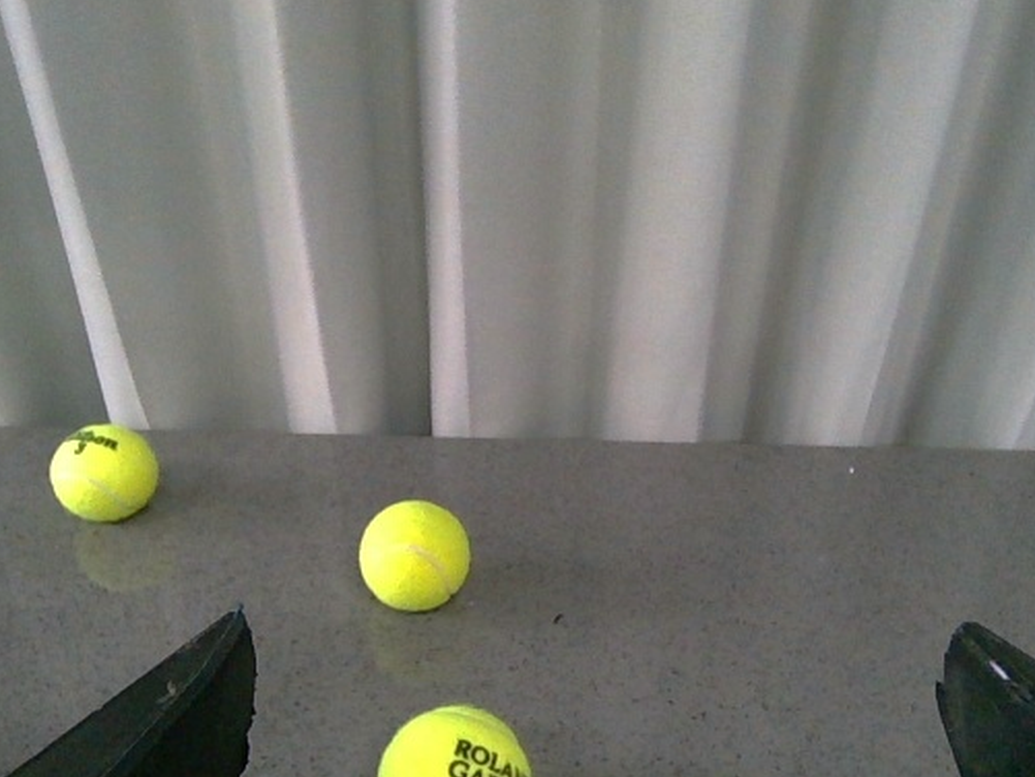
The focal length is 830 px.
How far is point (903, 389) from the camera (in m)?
0.718
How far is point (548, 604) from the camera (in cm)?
52.7
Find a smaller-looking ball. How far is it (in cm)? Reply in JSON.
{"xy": [106, 465], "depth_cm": 55.8}
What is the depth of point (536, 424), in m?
0.744
